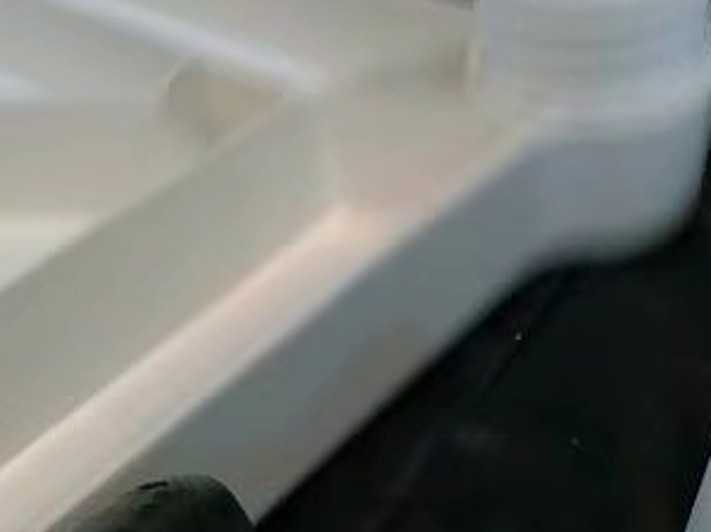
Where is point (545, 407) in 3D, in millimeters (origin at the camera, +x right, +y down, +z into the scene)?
(31, 23, 154)

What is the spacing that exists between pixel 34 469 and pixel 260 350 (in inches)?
1.29

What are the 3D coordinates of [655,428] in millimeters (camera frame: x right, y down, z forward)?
(48, 26, 148)

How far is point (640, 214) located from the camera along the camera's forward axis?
0.593ft

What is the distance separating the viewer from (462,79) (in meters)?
0.182

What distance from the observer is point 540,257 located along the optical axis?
180 millimetres

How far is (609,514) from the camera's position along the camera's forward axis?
136mm

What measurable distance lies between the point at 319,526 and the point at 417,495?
15mm

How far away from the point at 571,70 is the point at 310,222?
54 millimetres

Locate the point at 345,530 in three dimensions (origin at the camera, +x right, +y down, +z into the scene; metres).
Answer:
(-0.001, 0.040, 0.141)

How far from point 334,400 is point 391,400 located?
1.4 centimetres

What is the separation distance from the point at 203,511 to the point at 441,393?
73mm

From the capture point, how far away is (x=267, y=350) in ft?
0.436

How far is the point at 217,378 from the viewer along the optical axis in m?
0.129

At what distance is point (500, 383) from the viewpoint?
160mm

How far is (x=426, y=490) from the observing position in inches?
5.68

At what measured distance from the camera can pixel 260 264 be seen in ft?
0.523

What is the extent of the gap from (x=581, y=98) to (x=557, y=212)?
2.1 centimetres
